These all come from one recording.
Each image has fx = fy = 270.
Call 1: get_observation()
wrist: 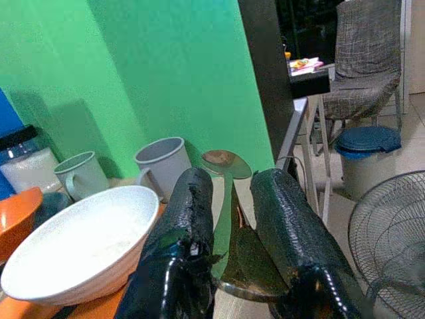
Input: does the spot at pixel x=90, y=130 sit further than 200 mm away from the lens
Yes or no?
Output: Yes
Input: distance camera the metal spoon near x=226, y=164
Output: 134 mm
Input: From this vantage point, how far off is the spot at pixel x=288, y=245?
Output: 63 mm
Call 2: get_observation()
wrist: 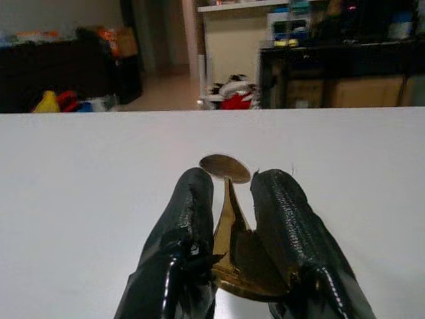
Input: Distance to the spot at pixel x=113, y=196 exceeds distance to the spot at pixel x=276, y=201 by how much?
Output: 237 mm
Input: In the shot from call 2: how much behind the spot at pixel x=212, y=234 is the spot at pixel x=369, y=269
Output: 125 mm
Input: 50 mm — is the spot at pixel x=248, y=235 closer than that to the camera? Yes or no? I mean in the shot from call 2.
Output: No
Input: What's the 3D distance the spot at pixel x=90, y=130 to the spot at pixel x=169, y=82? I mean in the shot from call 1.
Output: 233 mm
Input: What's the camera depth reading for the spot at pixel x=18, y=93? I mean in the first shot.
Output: 592 mm
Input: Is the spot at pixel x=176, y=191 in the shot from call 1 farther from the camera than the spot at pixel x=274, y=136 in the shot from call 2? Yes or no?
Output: No
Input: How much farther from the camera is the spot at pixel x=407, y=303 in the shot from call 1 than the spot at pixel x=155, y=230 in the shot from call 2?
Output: 665 mm
